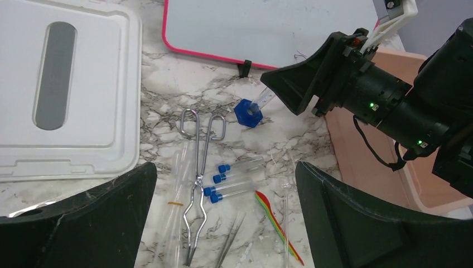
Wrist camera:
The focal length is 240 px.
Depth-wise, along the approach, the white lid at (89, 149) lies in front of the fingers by 11.2 centimeters.
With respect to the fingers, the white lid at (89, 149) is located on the left.
